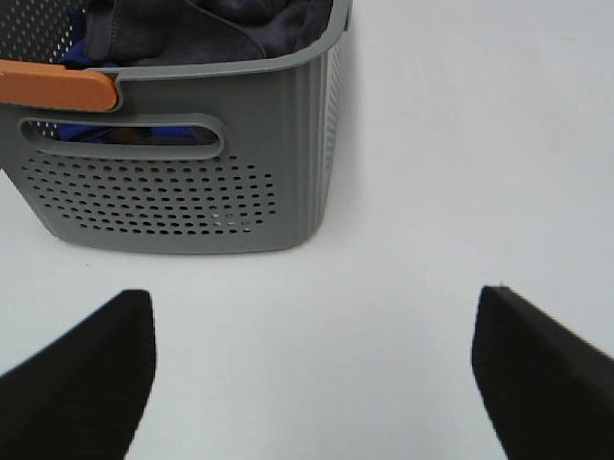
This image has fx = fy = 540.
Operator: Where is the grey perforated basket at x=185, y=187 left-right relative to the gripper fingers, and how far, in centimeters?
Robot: Around 8.2 centimeters to the left.
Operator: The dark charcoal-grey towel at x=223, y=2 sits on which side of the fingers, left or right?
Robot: Left, as far as I can tell.
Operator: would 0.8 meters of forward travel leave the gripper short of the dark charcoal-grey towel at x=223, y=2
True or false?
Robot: false
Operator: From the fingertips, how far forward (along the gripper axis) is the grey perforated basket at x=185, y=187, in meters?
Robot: 0.236 meters more.
